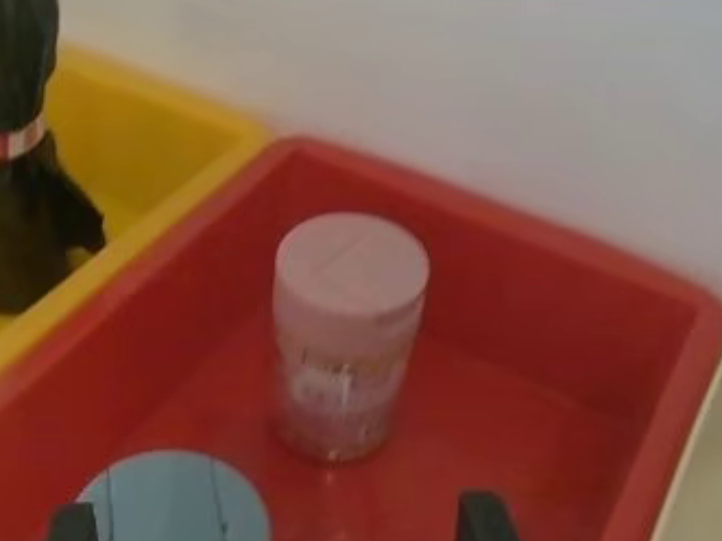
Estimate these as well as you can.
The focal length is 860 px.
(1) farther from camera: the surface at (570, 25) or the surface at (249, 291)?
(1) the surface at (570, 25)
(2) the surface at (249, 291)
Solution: (2)
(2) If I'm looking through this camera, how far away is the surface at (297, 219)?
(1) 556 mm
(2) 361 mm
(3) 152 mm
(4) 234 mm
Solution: (2)
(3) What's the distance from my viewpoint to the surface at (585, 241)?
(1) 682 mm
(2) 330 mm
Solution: (2)
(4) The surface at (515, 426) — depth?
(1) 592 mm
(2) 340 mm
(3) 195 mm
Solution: (2)
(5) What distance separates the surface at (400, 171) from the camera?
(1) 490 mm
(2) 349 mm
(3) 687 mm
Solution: (2)
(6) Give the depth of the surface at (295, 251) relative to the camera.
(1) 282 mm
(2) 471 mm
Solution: (1)
